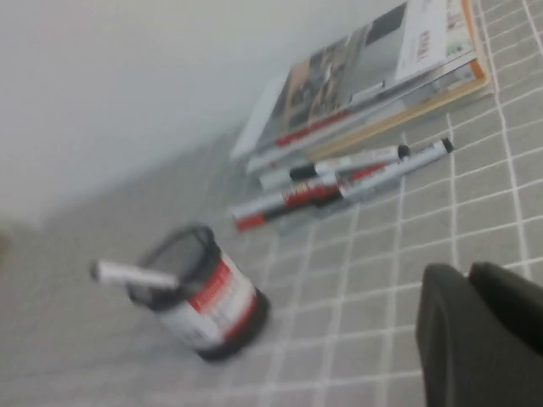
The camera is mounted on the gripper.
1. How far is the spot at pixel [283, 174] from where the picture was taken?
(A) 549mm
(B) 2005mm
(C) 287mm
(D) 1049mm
A
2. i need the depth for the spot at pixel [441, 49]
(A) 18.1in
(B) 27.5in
A
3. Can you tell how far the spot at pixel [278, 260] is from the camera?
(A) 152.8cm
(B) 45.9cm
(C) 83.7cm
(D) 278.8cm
B
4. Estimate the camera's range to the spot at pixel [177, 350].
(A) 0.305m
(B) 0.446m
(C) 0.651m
B
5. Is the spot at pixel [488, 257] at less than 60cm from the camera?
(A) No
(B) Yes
B
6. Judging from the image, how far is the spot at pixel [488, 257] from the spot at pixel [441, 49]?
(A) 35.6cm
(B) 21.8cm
B
